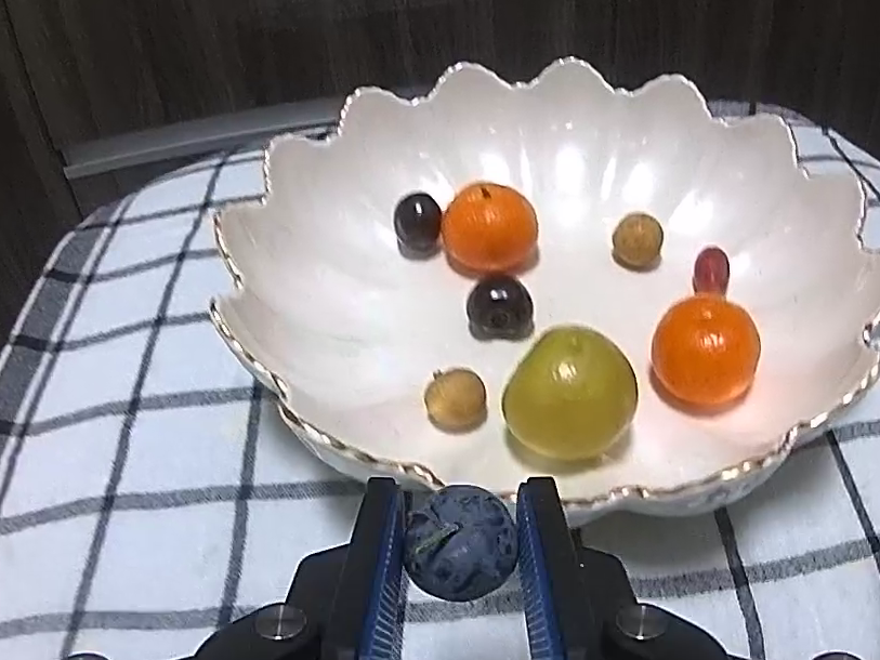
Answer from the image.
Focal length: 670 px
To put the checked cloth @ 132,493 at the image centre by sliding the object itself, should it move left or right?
right
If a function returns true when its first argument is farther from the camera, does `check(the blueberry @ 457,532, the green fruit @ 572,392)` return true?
no
